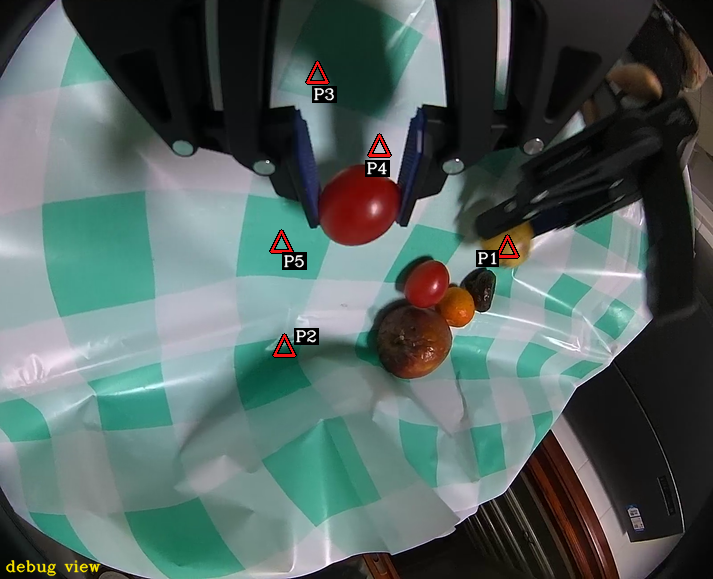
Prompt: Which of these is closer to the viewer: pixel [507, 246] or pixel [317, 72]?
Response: Pixel [317, 72] is closer to the camera.

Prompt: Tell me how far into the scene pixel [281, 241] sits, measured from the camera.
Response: I'd say 15.8 centimeters.

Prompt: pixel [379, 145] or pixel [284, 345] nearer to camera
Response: Should be pixel [379, 145].

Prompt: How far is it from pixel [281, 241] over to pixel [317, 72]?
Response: Around 9.8 centimeters.

